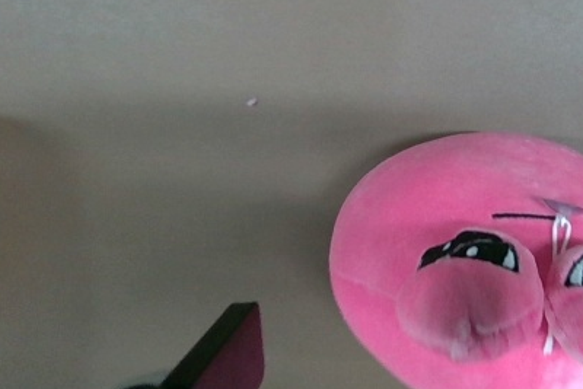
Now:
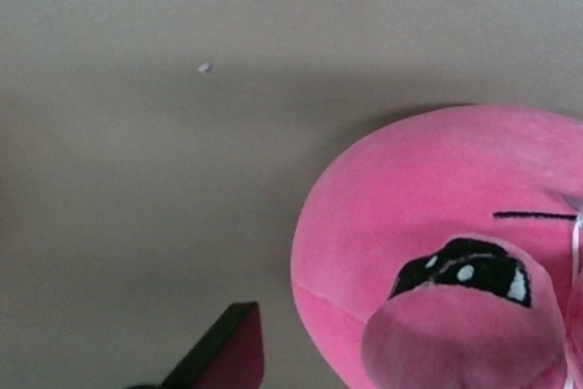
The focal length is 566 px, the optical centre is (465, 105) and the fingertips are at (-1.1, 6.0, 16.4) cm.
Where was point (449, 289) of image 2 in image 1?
[461, 260]
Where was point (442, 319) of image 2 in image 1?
[456, 280]
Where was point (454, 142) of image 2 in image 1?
[461, 161]
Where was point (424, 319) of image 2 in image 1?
[443, 281]
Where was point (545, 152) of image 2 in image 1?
[533, 168]
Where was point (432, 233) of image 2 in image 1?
[445, 230]
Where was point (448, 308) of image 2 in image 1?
[460, 273]
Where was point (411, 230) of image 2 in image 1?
[429, 228]
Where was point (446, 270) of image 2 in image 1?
[458, 250]
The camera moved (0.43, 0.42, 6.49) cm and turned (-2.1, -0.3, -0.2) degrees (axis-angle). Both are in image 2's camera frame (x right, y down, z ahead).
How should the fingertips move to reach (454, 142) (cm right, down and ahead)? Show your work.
In image 1: (461, 161)
Lens distortion: small, but the shift is too small to rely on once the turn is undone
Depth ~ 21.5 cm
Right of the camera = (x - centre x) * depth / focal length = (454 - 465) * 21.5 / 566 = -0.4 cm
Down from the camera = (y - centre y) * depth / focal length = (142 - 105) * 21.5 / 566 = 1.4 cm
From the fingertips = (right, down, depth) - fingertips = (-0.4, 1.4, 21.5) - (-1.1, 6.0, 16.4) = (0.7, -4.6, 5.1) cm
Would closing now pinch that exact spot? no
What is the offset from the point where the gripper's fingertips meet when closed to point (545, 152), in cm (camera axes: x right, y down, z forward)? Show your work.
In image 1: (533, 168)
Lens distortion: small
Corrected for the turn = (533, 168) rotated by (2.1, 0.3, 0.2) degrees = (536, 147)
Shift in x = 536 - 545 = -9 px, too small to triangulate
Depth ~ 21.4 cm
Right of the camera = (x - centre x) * depth / focal length = (545 - 465) * 21.4 / 566 = 3.0 cm
Down from the camera = (y - centre y) * depth / focal length = (152 - 105) * 21.4 / 566 = 1.8 cm
From the fingertips = (right, down, depth) - fingertips = (3.0, 1.8, 21.4) - (-1.1, 6.0, 16.4) = (4.1, -4.2, 5.0) cm
Would closing now pinch that exact spot? no
